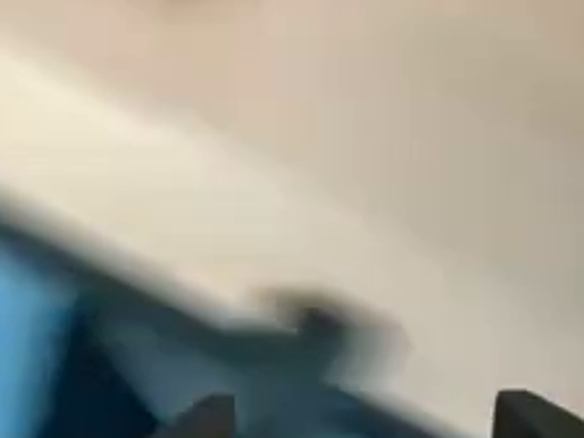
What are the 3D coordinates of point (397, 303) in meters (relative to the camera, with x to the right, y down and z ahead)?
(0.026, 0.021, 0.205)

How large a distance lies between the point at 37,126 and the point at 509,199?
11.9cm

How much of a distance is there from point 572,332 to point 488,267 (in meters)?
0.024

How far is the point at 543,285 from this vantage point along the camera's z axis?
0.620 feet

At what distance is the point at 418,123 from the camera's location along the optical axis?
183 millimetres

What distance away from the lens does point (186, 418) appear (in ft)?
0.309

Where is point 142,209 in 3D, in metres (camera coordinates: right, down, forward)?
(-0.039, -0.002, 0.220)

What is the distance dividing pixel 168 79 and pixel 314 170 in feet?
0.132

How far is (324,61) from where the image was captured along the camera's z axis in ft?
0.602

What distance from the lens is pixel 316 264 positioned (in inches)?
8.19

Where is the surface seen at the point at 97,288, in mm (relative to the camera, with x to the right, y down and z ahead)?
(-55, 20, 239)

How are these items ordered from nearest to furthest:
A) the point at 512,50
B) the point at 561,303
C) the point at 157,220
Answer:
the point at 512,50 → the point at 561,303 → the point at 157,220

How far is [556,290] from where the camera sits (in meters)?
0.189

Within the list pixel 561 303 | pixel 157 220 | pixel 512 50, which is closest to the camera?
pixel 512 50

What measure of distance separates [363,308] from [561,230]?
0.052 meters

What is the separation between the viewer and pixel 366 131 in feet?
0.615

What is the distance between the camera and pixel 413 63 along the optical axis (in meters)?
0.177

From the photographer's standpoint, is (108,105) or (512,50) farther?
(108,105)

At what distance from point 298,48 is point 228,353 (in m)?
0.086

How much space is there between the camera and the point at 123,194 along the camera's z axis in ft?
0.720

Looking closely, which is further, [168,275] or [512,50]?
[168,275]

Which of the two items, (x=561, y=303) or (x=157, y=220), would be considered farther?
(x=157, y=220)
